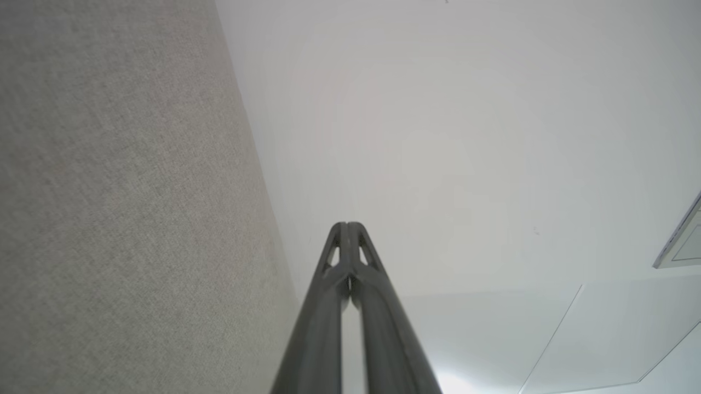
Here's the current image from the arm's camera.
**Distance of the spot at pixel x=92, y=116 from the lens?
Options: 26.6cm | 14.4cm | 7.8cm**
14.4cm

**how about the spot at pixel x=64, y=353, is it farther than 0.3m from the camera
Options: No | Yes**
No

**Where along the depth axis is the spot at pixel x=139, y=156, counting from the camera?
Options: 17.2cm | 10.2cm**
17.2cm

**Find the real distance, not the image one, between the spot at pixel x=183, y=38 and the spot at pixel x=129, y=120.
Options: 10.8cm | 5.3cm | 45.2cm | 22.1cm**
10.8cm

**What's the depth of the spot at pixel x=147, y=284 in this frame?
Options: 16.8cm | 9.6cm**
16.8cm

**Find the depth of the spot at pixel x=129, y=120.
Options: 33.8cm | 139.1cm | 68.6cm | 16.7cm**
16.7cm

